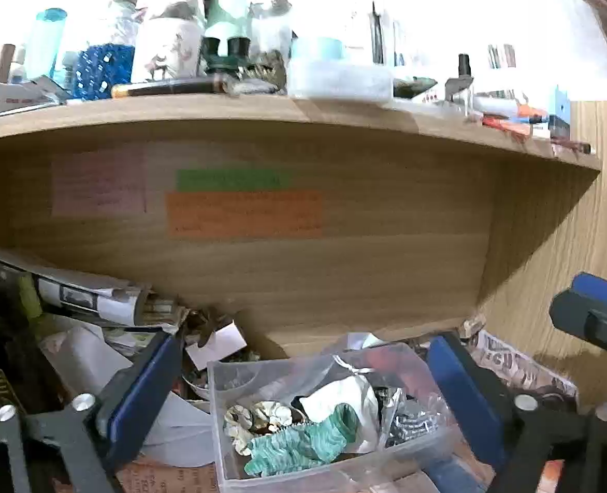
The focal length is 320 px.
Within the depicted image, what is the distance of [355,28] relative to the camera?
32.8 cm

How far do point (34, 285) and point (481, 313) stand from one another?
680 millimetres

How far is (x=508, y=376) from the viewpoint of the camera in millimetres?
410

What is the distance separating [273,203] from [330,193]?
0.079 meters

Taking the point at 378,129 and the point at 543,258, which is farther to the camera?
the point at 543,258

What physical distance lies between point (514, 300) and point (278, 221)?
404 millimetres

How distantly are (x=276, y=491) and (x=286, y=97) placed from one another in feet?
0.941

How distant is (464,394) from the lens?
7.9cm

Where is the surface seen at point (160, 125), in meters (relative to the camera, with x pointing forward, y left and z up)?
(0.195, 0.100, 0.085)

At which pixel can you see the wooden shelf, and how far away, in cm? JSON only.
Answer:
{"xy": [253, 114], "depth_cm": 17.6}

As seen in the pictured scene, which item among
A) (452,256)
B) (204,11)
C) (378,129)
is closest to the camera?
(378,129)

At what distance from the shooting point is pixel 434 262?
49.4cm

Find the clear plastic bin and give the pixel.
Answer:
(326, 471)

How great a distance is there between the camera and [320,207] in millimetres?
428

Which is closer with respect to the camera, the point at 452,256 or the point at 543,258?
the point at 543,258

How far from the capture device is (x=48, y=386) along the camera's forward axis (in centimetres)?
19.9

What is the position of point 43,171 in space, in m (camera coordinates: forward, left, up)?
(0.318, 0.357, 0.103)

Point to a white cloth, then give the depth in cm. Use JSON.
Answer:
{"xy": [347, 394], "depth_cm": 28.6}

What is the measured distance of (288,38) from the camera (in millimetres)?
274

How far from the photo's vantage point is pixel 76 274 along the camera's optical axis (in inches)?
10.89
